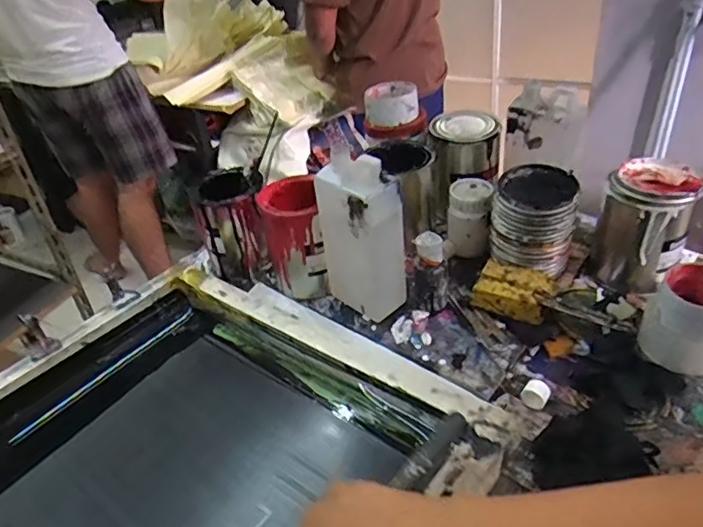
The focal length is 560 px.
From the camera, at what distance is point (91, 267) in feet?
8.156

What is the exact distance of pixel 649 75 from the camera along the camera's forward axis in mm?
1780

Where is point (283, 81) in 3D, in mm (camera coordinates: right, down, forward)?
(-214, -569, 1736)

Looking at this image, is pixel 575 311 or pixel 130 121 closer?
pixel 575 311

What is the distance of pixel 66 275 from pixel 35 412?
3.246 ft

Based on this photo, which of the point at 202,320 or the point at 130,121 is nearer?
the point at 202,320

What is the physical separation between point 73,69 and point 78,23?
135 millimetres

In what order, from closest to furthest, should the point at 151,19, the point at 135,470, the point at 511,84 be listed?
the point at 135,470, the point at 511,84, the point at 151,19

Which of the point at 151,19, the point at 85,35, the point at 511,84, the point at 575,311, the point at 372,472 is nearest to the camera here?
the point at 372,472

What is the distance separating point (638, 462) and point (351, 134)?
1.898ft

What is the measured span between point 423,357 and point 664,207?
346 millimetres

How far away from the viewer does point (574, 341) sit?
0.671m

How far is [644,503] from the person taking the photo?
33.7 cm

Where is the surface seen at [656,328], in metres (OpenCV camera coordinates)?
(0.365, 0.078, 0.666)

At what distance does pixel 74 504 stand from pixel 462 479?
402mm

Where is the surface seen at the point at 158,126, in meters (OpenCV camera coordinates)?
(-0.652, -0.465, 1.882)

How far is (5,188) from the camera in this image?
5.003 feet

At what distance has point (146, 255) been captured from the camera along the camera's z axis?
6.797ft

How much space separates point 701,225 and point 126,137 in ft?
6.932

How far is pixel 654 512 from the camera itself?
333 millimetres

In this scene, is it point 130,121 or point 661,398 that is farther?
point 130,121

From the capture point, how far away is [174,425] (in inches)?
25.13

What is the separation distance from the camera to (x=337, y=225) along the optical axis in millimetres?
694
